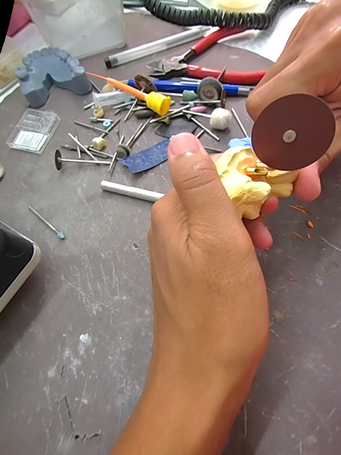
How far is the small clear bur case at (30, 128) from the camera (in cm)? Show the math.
Edges: (45, 111), (22, 151)
Physical size ≈ 4.5 cm
Size in the image = √((45 - 22)² + (151 - 111)²) = 46 px
Focal length ≈ 230 px
Depth = focal length × physical size / size in the image = 230 × 4.5 / 46 = 22.5 cm
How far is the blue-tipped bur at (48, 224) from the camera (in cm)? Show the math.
Edges: (28, 206), (64, 239)
Physical size ≈ 4.0 cm
Size in the image = √((64 - 28)² + (239 - 206)²) = 49 px
Depth = focal length × physical size / size in the image = 230 × 4.0 / 49 = 18.8 cm
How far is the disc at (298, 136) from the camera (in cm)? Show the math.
Edges: (251, 131), (335, 131)
Physical size ≈ 3.7 cm
Size in the image = 335 - 251 = 84 px
Depth = focal length × physical size / size in the image = 230 × 3.7 / 84 = 10.1 cm
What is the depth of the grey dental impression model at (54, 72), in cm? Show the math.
Edges: (20, 88), (84, 70)
Physical size ≈ 7.0 cm
Size in the image = √((84 - 20)² + (88 - 70)²) = 66 px
Depth = focal length × physical size / size in the image = 230 × 7.0 / 66 = 24.4 cm
